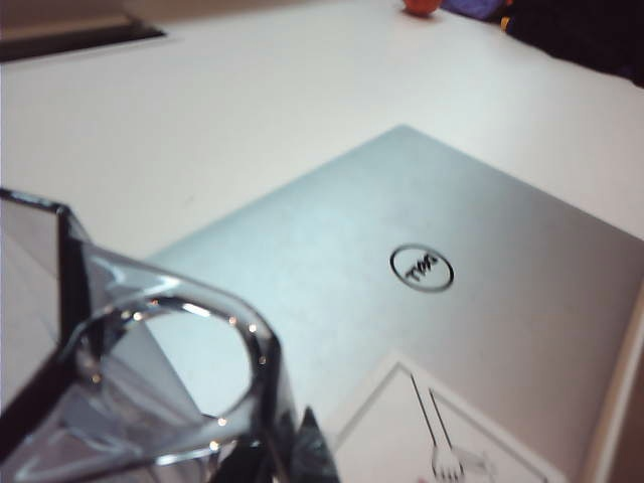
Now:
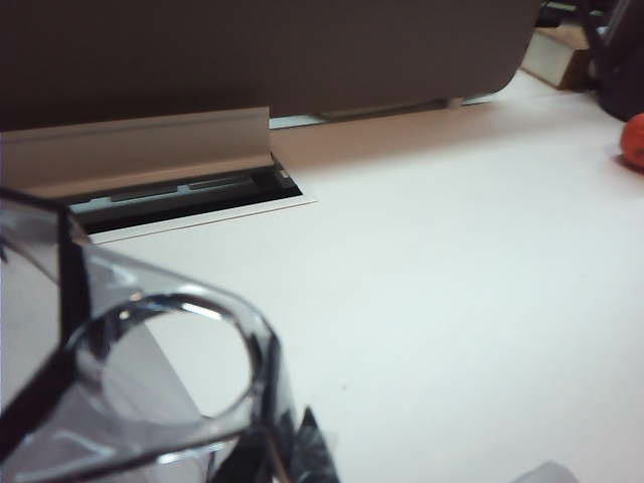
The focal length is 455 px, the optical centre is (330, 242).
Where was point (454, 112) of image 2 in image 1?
out of view
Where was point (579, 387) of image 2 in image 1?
[410, 115]
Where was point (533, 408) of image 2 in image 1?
[386, 125]
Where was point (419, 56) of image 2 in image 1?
out of view
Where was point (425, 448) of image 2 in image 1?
[327, 146]
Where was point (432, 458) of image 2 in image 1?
[333, 149]
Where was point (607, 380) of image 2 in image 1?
[426, 110]
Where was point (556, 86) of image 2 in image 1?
out of view
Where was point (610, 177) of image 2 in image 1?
[402, 25]
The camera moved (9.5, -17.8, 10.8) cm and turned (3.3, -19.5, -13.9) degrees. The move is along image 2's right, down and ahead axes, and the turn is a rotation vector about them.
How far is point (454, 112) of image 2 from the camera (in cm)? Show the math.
In image 1: out of view, so can't triangulate
Depth ≈ 72.6 cm
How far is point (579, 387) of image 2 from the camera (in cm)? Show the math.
In image 1: (410, 115)
Lens distortion: small
Without the rotation = (410, 115) rotated by (-3.3, 19.5, 13.9) degrees = (614, 173)
Shift in y = 173 - 387 = -214 px
Pixels from centre = 173 - 242 = -69 px
Depth = (focal length · move down - pixels from centre · move ahead) / shift = (455 · (-17.8) - (-69) · 10.8) / (-214) = (-8099 - (-745.2)) / (-214) = -7353.8 / (-214) = 34.4 cm
